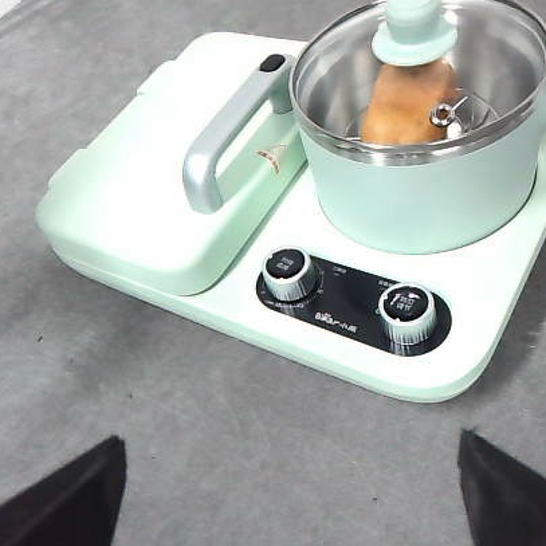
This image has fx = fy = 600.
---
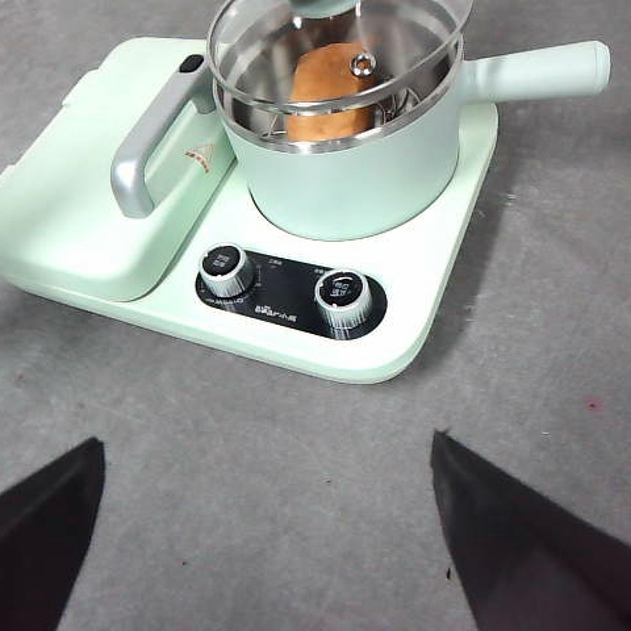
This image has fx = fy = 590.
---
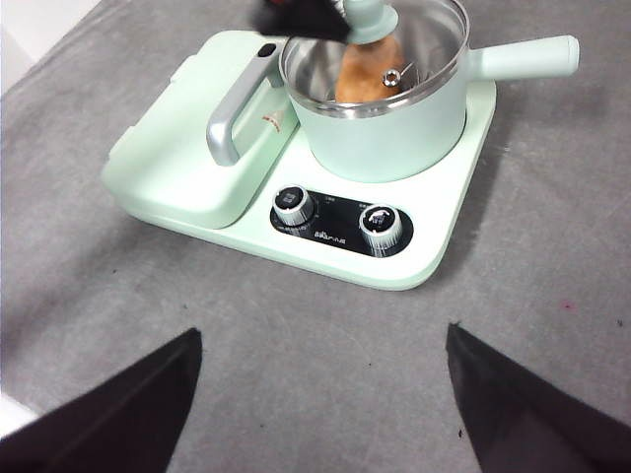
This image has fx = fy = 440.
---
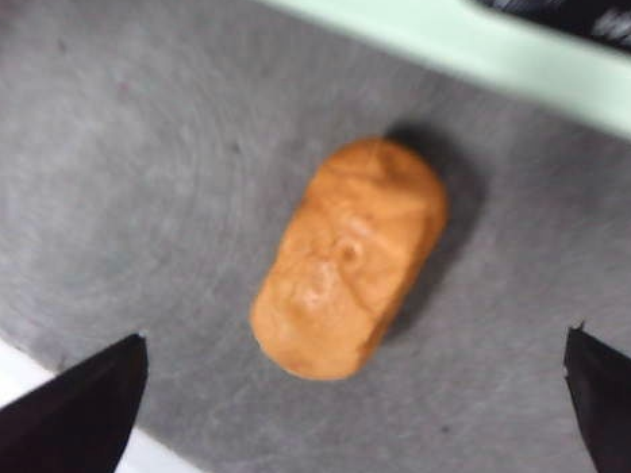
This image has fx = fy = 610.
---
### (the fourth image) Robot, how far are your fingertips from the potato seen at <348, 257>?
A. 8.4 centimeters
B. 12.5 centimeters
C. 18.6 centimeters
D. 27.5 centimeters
A. 8.4 centimeters

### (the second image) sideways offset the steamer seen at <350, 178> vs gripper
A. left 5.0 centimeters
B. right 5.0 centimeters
B. right 5.0 centimeters

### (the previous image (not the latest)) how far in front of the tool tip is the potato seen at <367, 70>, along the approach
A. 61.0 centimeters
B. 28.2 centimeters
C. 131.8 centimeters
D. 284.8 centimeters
B. 28.2 centimeters

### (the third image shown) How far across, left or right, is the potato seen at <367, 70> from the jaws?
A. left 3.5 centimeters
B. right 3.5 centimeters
B. right 3.5 centimeters

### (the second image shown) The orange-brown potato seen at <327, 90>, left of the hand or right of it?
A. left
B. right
B. right

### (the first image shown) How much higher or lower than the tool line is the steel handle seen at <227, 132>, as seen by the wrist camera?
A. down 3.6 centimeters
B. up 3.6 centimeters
B. up 3.6 centimeters

